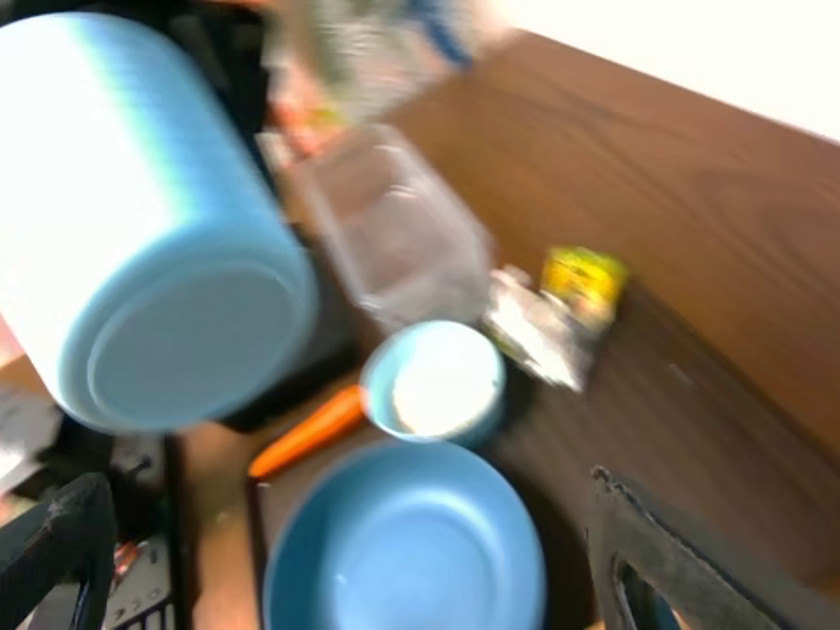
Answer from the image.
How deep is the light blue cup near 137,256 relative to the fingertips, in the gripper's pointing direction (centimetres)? 3
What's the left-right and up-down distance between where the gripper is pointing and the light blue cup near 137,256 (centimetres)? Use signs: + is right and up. -4, 4
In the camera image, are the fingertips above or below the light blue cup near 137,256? below
